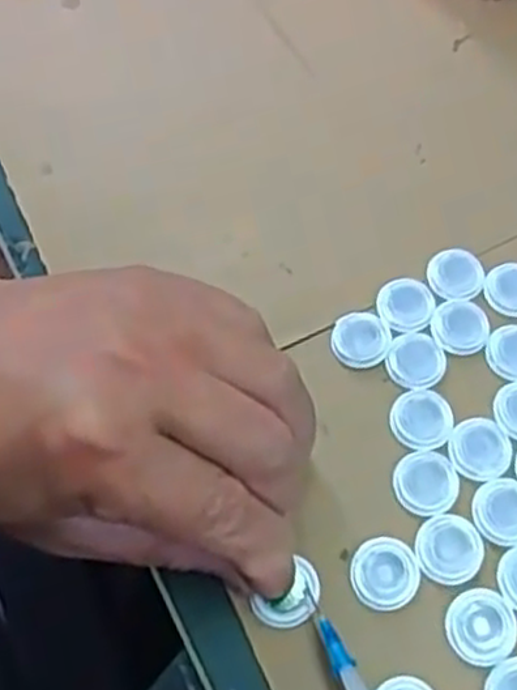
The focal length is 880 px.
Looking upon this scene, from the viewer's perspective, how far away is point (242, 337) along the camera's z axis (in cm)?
28.5

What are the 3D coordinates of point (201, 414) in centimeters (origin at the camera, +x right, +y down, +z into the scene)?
(-1.6, 2.0, 26.5)

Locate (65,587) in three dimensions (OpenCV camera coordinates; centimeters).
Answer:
(-8.9, 11.1, 44.2)

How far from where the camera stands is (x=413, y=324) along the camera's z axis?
1.119 ft

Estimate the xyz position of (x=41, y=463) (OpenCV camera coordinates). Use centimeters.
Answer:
(-5.9, 3.1, 25.4)

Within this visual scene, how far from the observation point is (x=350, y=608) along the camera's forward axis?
30.9 cm

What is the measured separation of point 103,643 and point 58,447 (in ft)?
0.75

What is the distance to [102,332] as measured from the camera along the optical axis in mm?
265

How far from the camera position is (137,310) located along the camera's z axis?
10.62 inches

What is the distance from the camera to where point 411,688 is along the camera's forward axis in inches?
11.35

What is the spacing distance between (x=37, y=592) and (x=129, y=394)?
0.713 feet

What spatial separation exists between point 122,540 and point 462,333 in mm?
145

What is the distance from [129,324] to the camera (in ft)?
0.87

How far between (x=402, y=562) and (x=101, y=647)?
0.656ft

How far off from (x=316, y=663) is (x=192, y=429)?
9.3 centimetres

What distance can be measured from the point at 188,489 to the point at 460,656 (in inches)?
4.29

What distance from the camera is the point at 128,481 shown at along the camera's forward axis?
256 mm

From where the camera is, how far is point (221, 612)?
12.04 inches
